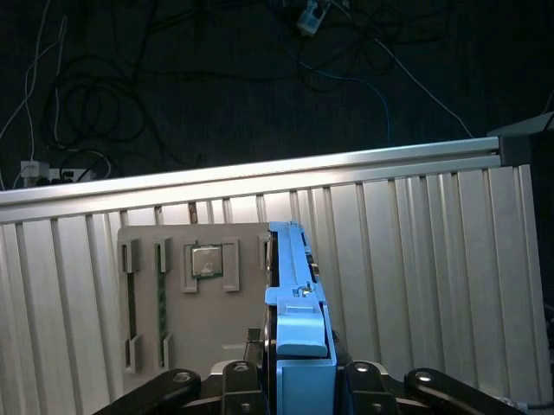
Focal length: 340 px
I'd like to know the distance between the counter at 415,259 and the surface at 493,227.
10.9 cm
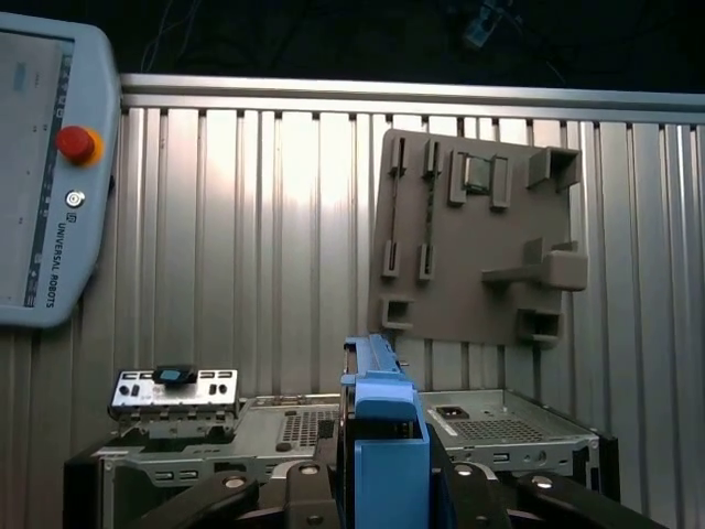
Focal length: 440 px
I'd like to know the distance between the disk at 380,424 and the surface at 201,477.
19.9 cm
